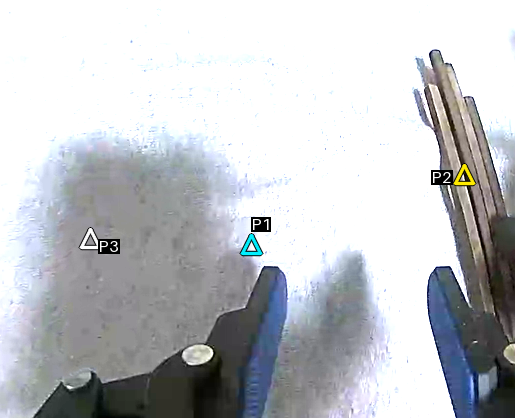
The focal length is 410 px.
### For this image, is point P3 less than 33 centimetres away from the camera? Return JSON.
{"value": true}

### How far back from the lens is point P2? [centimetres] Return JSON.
{"value_cm": 18}

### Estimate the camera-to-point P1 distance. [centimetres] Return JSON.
{"value_cm": 16}

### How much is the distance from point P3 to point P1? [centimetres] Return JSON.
{"value_cm": 6}

